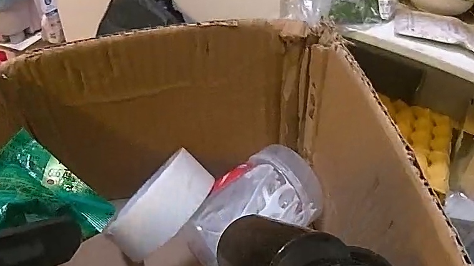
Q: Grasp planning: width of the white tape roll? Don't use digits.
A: three centimetres
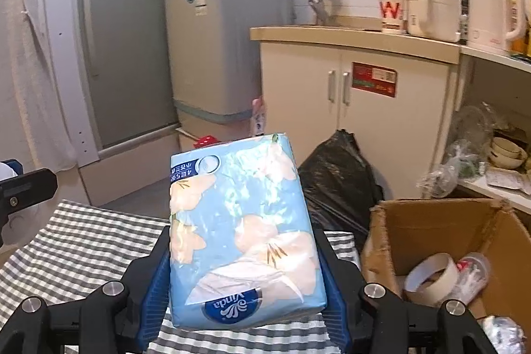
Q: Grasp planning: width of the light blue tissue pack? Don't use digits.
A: five centimetres
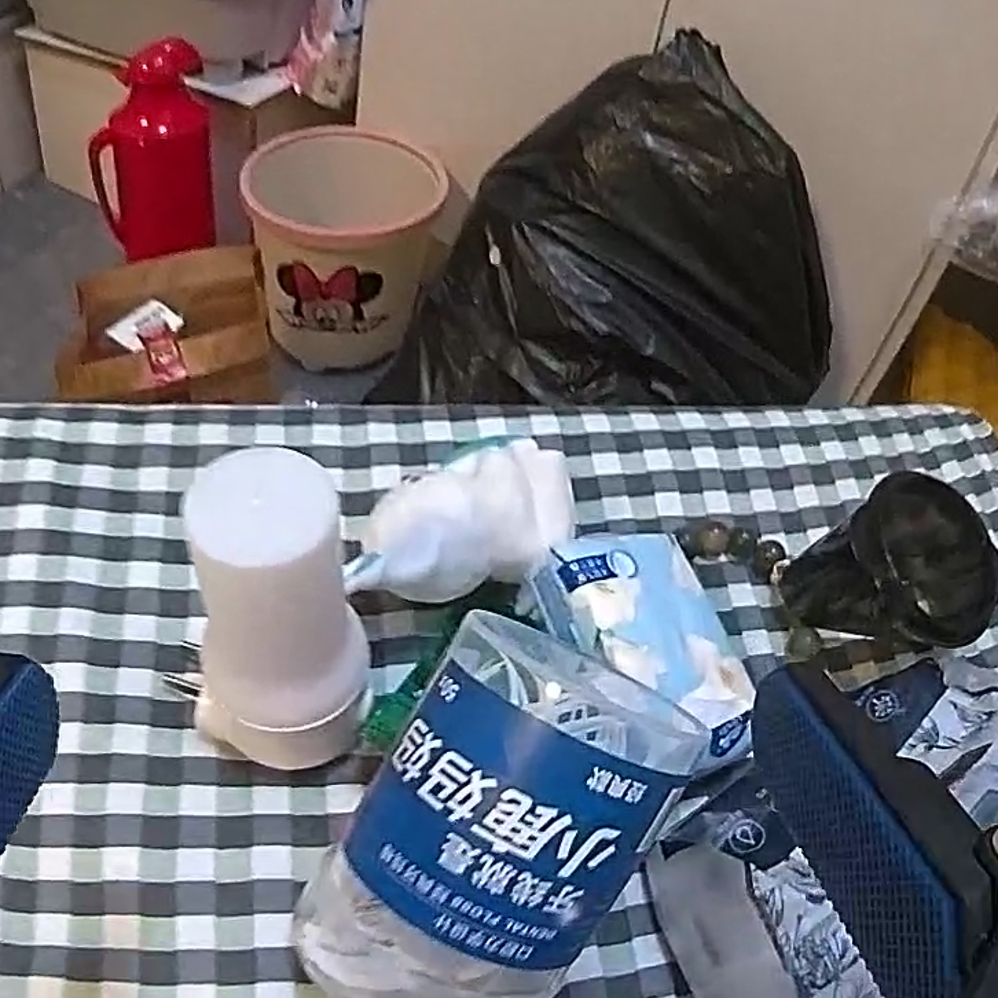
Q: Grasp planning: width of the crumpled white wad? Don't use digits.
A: four centimetres
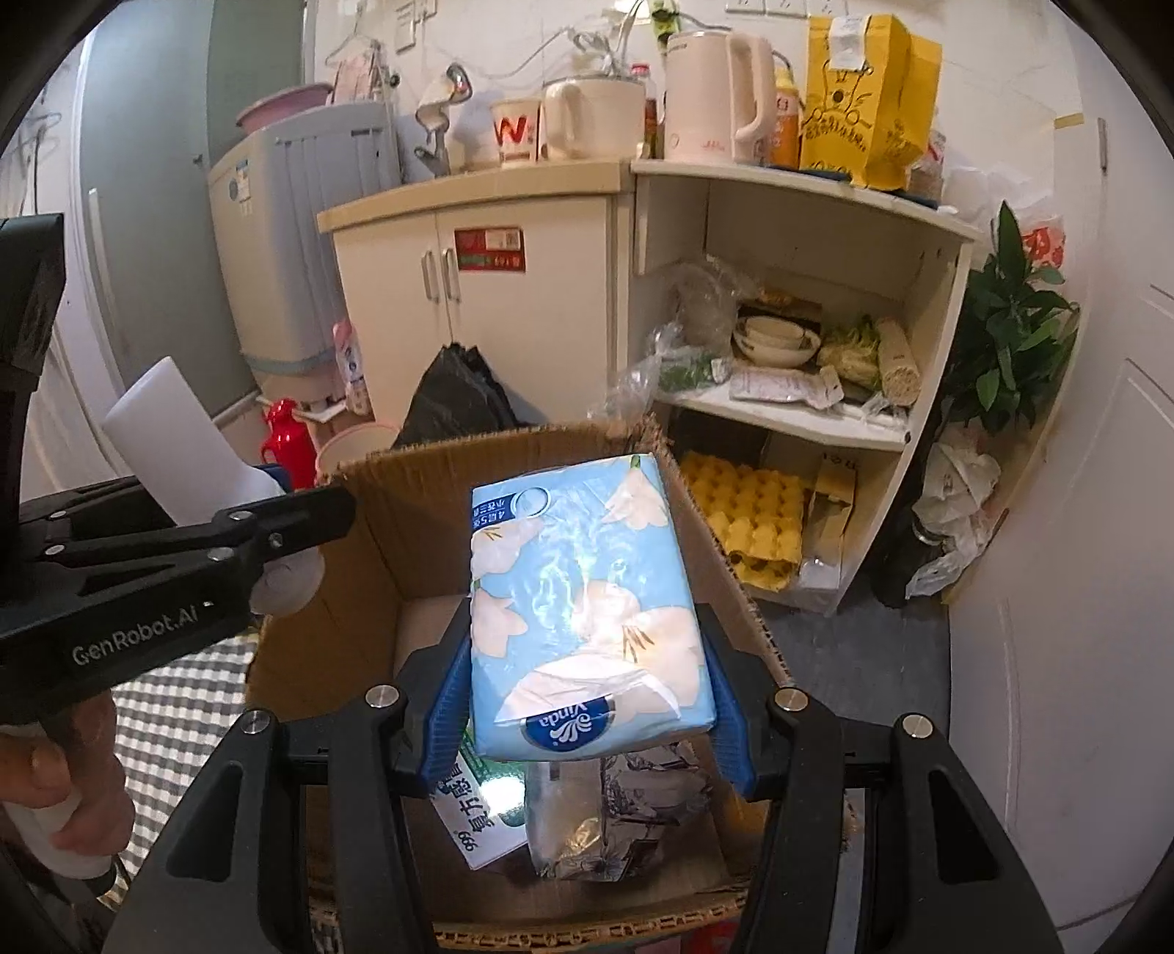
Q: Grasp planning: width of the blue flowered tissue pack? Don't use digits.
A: five centimetres
